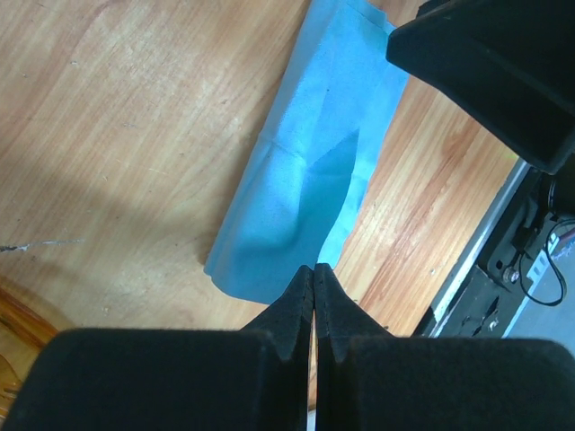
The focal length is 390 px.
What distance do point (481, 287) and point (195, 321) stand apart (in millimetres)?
233

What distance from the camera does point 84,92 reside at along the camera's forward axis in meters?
0.131

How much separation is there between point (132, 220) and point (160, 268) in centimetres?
2.4

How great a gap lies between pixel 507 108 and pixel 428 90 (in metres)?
0.080

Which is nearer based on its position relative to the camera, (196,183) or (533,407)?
(533,407)

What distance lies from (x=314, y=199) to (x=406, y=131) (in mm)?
75

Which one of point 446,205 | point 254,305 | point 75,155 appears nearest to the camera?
point 75,155

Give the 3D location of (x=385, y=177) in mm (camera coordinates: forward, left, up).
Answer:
(211, -54, 21)

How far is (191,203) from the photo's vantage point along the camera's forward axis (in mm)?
160

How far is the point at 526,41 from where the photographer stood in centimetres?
11.5

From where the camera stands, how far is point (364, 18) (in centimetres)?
16.9

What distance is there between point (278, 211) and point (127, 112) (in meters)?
0.066

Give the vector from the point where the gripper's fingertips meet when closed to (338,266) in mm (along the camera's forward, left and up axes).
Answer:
(64, -18, -8)

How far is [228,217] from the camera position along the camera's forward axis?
16.5 centimetres

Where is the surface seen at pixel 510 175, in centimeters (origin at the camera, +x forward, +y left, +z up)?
(27.3, -16.5, 3.0)

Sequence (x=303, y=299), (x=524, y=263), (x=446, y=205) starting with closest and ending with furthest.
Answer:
(x=303, y=299) < (x=446, y=205) < (x=524, y=263)

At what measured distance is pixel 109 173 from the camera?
0.466ft

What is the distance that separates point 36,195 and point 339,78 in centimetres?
12.5

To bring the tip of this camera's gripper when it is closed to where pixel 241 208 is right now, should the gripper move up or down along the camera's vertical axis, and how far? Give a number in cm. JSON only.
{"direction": "up", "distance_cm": 2.3}

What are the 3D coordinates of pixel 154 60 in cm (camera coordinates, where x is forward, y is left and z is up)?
(13.8, 4.6, 5.4)

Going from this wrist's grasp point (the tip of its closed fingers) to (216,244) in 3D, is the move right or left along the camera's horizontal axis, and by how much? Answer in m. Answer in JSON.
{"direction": "left", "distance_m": 0.041}

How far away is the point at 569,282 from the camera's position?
39.7cm

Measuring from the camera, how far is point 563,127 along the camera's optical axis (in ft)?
0.385

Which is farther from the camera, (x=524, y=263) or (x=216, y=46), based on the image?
(x=524, y=263)

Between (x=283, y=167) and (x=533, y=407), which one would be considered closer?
(x=533, y=407)

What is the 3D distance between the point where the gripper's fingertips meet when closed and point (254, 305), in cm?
5.7

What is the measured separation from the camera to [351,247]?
0.700 ft
